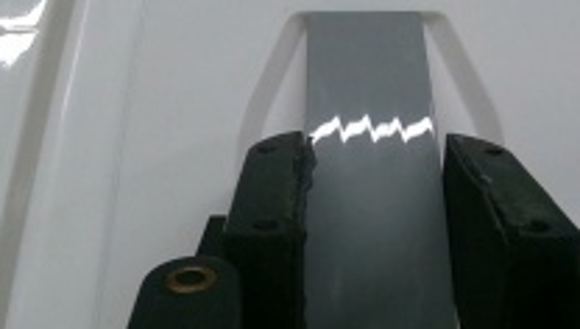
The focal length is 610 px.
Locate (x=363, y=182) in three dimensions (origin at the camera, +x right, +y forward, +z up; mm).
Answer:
(12, 98, -3)

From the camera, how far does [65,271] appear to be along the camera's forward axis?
10.7 centimetres

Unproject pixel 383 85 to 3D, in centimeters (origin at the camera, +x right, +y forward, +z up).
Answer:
(1.8, 11.3, 1.5)

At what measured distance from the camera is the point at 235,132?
12.3 cm

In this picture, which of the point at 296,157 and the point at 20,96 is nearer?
the point at 296,157

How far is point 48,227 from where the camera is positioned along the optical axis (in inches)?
4.43

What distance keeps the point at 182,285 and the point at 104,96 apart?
7.2cm

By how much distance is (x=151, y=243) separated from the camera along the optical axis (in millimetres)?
109

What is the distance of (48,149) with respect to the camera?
12.3 cm

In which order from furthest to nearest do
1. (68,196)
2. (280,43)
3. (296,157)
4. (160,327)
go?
(280,43)
(68,196)
(296,157)
(160,327)

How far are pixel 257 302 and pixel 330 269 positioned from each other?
0.017 m

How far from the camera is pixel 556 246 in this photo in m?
0.071

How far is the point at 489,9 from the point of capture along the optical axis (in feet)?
0.467

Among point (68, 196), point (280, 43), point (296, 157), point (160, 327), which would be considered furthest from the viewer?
point (280, 43)

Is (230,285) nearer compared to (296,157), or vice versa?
(230,285)

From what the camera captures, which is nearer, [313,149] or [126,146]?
[313,149]

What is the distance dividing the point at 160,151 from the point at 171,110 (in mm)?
11

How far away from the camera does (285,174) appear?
89 millimetres

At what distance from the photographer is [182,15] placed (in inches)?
5.72

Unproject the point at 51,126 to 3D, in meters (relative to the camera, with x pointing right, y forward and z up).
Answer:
(-0.049, 0.126, 0.008)

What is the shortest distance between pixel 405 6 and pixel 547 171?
0.177ft
